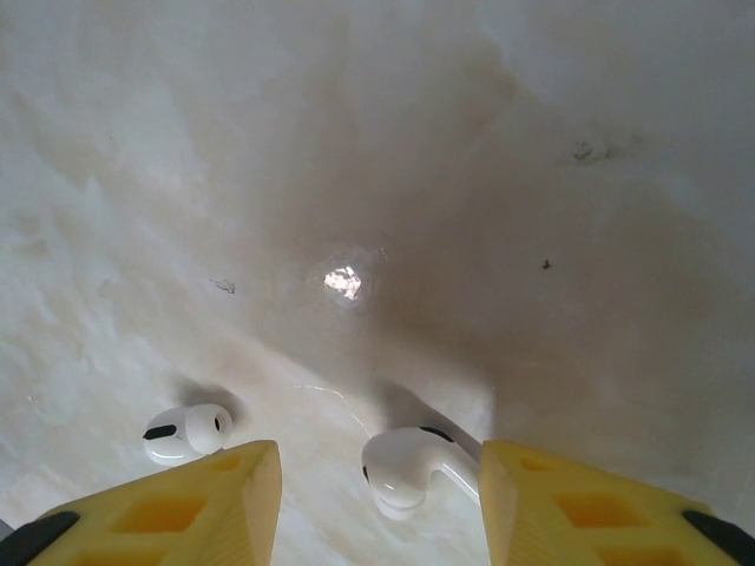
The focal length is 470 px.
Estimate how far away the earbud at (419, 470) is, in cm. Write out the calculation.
True size ≈ 2.3 cm
Edge pixels: (368, 481), (473, 459)
Size in pixels = sqrt((473 - 368)^2 + (481 - 459)^2) = 107 px
Depth = focal length * true size / size in pixels = 470 * 2.3 / 107 = 10.1 cm
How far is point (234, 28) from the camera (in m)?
0.089
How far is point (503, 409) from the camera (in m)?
0.095
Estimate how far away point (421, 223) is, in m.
0.089
